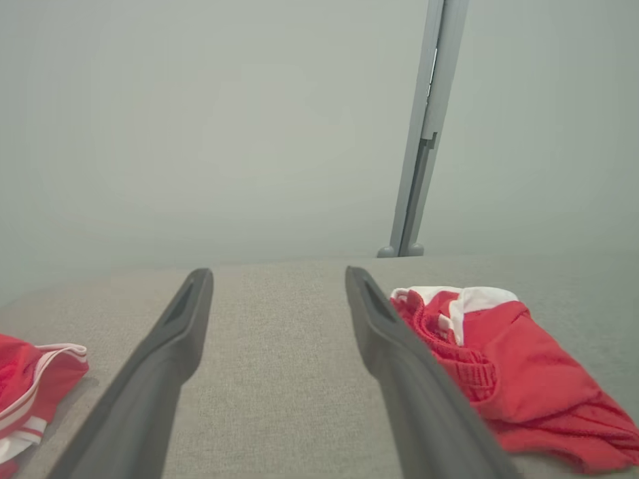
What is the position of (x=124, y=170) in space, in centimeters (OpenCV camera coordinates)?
(-37.9, -13.7, 62.0)

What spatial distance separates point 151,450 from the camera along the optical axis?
5.5 cm

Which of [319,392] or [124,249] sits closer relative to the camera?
[319,392]

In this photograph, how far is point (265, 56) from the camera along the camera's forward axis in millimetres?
598

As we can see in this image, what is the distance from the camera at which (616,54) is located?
28.65 inches

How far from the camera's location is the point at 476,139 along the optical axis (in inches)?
29.89

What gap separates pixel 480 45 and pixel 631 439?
68.1 centimetres

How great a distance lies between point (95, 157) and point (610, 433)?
781mm

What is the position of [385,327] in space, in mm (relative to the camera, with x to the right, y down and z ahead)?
(16, 21, 81)

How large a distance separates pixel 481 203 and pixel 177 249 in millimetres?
718

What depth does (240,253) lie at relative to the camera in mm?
754

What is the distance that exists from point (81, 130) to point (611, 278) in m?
0.878

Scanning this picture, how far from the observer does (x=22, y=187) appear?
58.6cm

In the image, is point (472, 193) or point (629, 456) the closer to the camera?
point (629, 456)

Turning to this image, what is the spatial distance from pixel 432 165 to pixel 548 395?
1.968ft

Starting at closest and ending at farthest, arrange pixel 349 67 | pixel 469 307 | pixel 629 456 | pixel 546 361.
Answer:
1. pixel 629 456
2. pixel 546 361
3. pixel 469 307
4. pixel 349 67

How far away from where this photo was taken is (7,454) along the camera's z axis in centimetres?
18.7

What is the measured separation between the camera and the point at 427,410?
6.1 centimetres

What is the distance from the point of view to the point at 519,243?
0.909m

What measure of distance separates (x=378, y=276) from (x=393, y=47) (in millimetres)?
448

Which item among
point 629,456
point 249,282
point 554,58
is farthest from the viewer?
point 554,58

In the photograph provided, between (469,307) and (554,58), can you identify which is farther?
(554,58)

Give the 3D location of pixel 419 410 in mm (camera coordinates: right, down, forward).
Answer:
(18, 32, 62)
